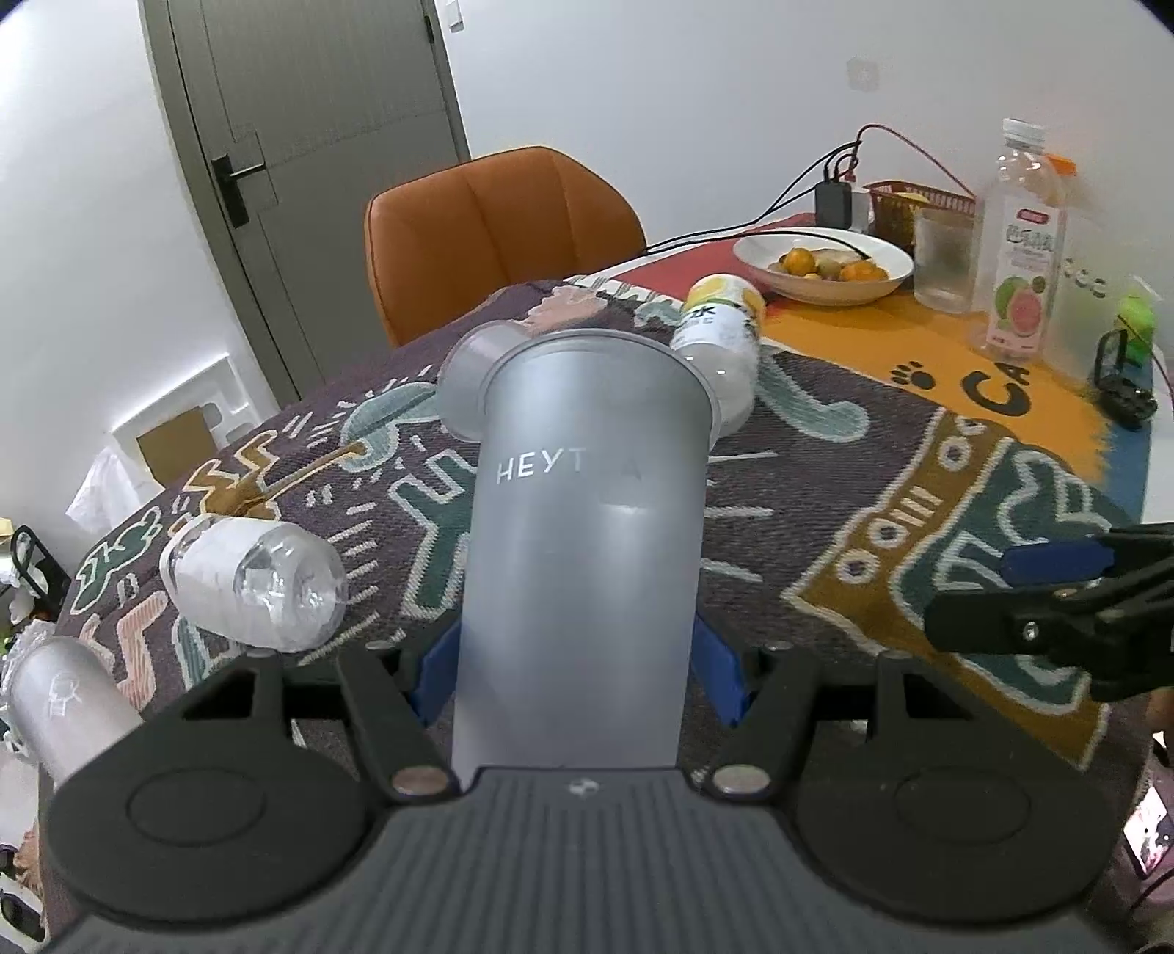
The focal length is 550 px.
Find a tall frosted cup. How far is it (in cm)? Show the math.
Position in the image: (601, 428)
Opposite edges: (469, 551), (698, 571)
Span in pixels = sqrt((698 - 469)^2 + (571 - 551)^2) = 230 px
Actual span: about 5.6 cm
Depth = focal length * actual span / span in pixels = 550 * 5.6 / 230 = 13.4 cm
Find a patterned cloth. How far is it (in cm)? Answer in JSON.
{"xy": [853, 498], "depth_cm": 27.6}
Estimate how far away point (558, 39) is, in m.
0.96
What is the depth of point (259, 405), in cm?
146.8
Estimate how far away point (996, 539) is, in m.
0.23
